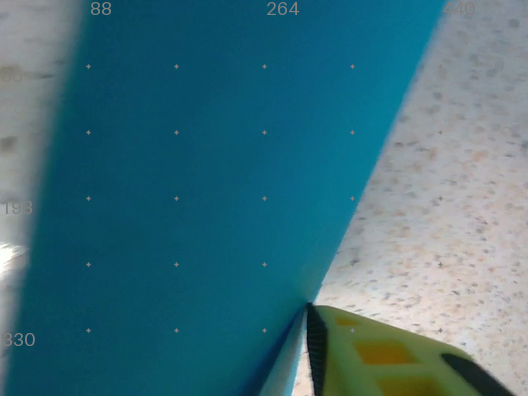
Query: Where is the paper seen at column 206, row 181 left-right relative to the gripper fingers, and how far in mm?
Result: Left 16 mm.
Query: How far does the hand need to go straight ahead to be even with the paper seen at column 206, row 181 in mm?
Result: 9 mm.
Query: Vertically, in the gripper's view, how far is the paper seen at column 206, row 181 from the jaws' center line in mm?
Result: Up 40 mm.
